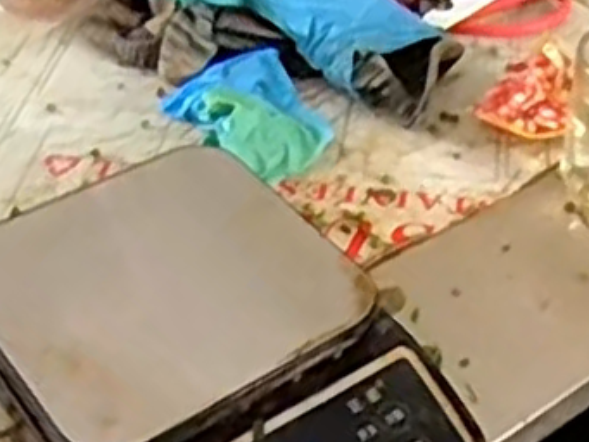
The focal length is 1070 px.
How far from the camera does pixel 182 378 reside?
42.3 cm

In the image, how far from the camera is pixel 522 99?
0.602 metres

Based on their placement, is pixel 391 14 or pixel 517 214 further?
pixel 391 14

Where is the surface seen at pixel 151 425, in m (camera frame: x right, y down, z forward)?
(-0.054, 0.077, 0.406)

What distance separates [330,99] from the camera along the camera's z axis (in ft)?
2.093

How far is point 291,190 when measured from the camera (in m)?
0.581

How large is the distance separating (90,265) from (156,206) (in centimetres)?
4.8

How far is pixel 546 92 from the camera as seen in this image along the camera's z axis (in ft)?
1.964

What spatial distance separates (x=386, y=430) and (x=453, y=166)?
209 mm

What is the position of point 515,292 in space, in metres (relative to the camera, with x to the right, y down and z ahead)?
(0.111, 0.036, 0.530)

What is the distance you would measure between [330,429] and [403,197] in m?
0.184

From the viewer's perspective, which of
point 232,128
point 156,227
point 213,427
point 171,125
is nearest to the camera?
point 213,427

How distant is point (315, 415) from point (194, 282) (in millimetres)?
80

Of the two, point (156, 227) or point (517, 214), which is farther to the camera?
point (517, 214)

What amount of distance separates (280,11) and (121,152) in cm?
12.3

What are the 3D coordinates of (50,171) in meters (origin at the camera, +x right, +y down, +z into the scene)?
(-0.133, -0.027, 0.596)

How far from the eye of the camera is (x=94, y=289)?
0.456m

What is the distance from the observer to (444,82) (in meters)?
0.673

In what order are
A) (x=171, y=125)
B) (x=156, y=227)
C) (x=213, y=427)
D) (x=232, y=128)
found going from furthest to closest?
(x=171, y=125)
(x=232, y=128)
(x=156, y=227)
(x=213, y=427)

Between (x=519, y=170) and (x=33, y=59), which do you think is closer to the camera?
(x=519, y=170)

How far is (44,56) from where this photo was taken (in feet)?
2.220

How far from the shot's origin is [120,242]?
478 mm

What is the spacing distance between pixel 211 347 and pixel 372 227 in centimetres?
15.5
